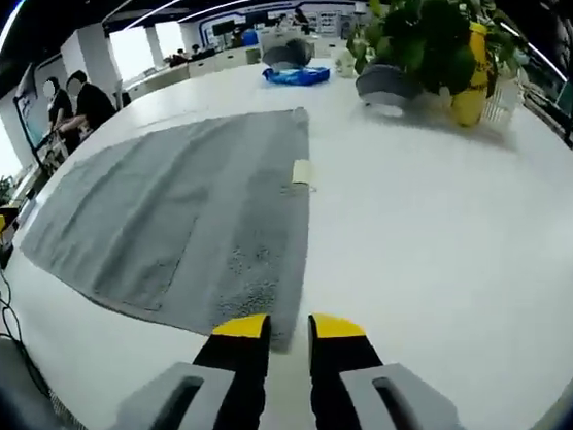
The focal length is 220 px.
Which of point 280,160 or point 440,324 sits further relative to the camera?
point 280,160

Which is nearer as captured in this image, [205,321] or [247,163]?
[205,321]

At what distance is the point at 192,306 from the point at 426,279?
16.9 cm

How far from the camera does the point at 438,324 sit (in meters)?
0.104

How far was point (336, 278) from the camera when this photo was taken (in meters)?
0.140

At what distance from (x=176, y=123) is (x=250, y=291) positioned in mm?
408

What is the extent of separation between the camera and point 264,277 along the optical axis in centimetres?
14.7

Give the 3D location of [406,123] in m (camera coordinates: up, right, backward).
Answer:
(0.145, 0.190, -0.285)

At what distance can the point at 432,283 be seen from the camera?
12.5 cm

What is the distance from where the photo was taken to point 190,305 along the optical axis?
0.136m

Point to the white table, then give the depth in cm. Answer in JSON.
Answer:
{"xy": [436, 213], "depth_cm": 16.4}

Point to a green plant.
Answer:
(426, 34)

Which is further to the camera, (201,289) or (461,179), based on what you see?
(461,179)

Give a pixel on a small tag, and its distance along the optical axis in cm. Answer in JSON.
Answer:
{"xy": [302, 172], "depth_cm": 22.0}

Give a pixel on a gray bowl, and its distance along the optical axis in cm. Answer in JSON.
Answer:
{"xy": [388, 86], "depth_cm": 26.4}

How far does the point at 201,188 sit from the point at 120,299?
144mm

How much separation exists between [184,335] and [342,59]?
2.107 feet

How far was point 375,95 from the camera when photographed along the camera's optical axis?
0.287 meters

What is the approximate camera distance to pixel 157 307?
135 millimetres

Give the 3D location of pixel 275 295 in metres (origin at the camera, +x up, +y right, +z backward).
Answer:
(-0.053, -0.007, -0.137)

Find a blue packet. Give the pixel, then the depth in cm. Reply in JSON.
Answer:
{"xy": [298, 75], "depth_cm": 44.1}

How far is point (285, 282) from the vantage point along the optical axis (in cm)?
14.3
